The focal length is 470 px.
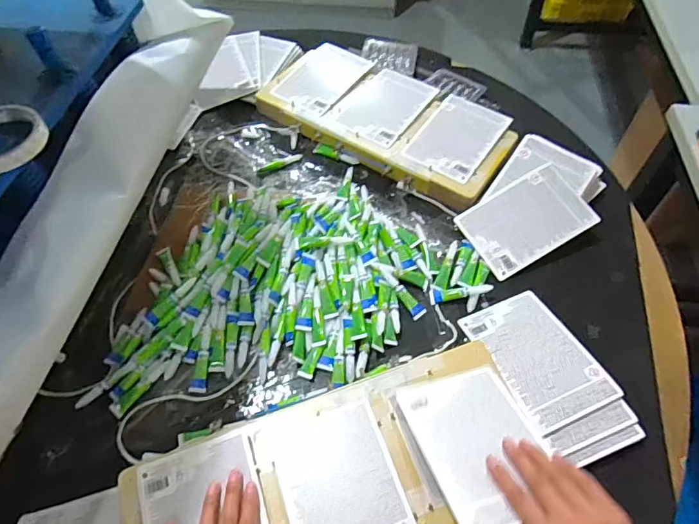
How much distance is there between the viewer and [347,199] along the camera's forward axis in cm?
72.0

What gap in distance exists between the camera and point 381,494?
1.540ft

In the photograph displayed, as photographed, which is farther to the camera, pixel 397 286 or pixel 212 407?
pixel 397 286

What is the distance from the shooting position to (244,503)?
1.498 feet

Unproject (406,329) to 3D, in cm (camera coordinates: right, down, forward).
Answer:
(7.5, 8.8, 61.5)

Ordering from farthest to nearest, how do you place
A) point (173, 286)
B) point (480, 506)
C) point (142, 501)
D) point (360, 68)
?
point (360, 68), point (173, 286), point (142, 501), point (480, 506)

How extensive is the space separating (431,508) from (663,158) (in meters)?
0.78

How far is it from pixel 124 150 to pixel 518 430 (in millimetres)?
534

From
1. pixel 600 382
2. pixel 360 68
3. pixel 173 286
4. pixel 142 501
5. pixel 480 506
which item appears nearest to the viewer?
pixel 480 506

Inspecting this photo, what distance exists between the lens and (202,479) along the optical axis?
18.71 inches

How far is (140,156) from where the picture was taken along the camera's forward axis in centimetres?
56.6

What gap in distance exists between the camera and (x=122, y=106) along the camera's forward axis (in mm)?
564

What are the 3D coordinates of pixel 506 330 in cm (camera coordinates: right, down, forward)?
(20.1, 8.8, 60.1)

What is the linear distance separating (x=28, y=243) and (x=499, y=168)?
24.34 inches

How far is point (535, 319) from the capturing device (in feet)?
1.99

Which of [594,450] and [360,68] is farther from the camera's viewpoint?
[360,68]

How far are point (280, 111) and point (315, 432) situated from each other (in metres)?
0.54

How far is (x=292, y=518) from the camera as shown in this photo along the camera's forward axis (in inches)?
18.08

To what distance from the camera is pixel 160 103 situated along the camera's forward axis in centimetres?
61.3

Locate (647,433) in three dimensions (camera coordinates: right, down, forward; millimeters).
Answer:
(332, 191, 524)

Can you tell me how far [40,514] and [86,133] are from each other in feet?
1.37

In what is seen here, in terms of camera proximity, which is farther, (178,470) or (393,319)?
(393,319)

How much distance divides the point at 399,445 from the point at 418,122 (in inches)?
19.92
